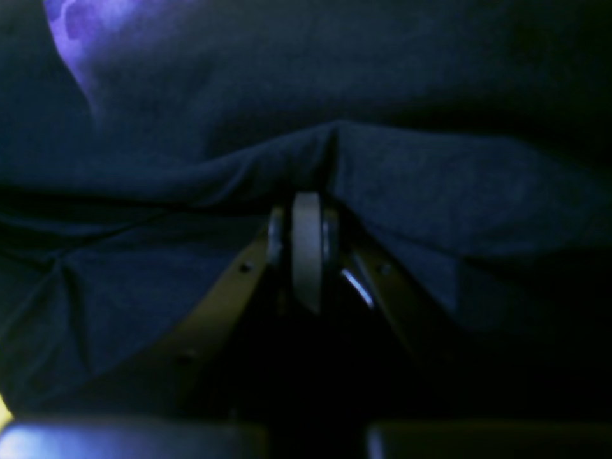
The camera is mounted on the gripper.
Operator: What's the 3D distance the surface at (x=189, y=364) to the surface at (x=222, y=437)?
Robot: About 23 mm.
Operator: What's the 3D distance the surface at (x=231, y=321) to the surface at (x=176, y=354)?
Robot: About 11 mm.
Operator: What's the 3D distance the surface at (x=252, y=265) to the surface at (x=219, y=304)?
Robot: About 16 mm.
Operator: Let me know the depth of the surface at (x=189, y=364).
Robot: About 56 mm.
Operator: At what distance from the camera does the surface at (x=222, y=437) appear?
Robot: About 35 mm.
